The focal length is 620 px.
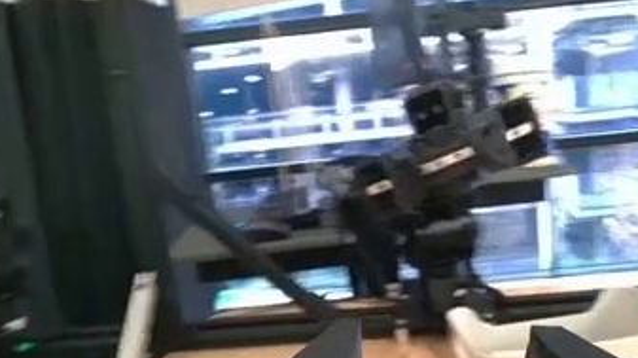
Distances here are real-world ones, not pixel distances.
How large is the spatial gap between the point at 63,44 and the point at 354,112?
1519mm

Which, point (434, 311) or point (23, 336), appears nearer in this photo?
point (434, 311)

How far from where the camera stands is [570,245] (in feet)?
10.953

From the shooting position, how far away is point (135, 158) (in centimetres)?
80.4

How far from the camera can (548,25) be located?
136.56 inches

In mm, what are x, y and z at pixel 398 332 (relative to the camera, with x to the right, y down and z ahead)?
(98, 189, 741)

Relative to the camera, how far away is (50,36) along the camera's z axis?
2.717m

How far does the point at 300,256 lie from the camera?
3.759 ft

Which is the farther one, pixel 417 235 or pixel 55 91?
pixel 55 91

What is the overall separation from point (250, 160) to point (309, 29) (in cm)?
82.4

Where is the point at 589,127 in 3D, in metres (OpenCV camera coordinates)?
(1.549, -0.295, 3.413)

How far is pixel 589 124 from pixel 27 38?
9.236 feet

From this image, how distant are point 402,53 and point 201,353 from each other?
811 millimetres

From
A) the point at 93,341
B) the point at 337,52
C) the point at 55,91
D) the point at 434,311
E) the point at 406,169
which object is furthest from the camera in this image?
the point at 337,52

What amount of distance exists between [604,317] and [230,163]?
3288mm

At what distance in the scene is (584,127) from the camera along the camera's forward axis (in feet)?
11.233

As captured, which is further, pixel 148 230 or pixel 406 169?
pixel 148 230

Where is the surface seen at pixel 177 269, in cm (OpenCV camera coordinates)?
(-18.5, 12.2, 83.5)

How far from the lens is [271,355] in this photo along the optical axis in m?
0.759

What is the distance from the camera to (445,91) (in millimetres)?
624

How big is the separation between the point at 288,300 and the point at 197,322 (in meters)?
0.126

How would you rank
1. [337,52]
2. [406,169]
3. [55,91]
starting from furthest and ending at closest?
[337,52] > [55,91] > [406,169]

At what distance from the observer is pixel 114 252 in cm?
278.6
